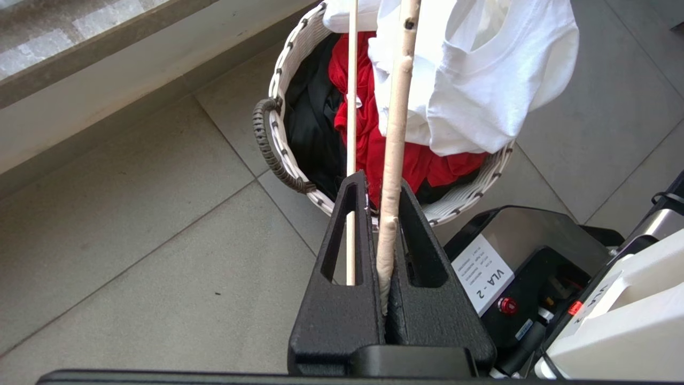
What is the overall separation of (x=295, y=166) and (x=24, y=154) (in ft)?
1.607

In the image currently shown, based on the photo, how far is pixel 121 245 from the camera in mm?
680

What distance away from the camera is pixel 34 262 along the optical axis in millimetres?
642

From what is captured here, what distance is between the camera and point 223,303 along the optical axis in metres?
0.708

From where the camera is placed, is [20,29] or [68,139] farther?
[68,139]

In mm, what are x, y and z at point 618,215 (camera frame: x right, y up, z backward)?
(780, -52, -974)

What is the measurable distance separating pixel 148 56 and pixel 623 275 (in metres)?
0.734

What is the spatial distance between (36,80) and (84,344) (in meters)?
0.470

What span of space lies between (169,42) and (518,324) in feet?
2.441

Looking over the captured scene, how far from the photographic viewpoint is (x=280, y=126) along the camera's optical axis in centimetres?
46.0

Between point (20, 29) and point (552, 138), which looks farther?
point (552, 138)

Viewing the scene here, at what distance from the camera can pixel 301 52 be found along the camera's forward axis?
50.6 cm

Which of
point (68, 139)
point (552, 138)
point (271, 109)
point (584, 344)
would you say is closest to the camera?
point (584, 344)

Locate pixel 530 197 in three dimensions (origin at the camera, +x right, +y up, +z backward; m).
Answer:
(0.491, -0.002, -0.901)

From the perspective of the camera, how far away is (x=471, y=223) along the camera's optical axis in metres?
0.634

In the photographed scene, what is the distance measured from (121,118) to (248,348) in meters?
0.516

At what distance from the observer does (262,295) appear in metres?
0.728

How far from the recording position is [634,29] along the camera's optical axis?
3.556 feet

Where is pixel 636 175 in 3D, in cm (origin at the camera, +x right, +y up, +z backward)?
(86.3, 6.2, -101.0)

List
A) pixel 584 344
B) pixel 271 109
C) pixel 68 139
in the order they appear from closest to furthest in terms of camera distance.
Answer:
1. pixel 584 344
2. pixel 271 109
3. pixel 68 139

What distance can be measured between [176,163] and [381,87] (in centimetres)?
49.3

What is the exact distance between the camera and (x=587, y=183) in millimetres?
955
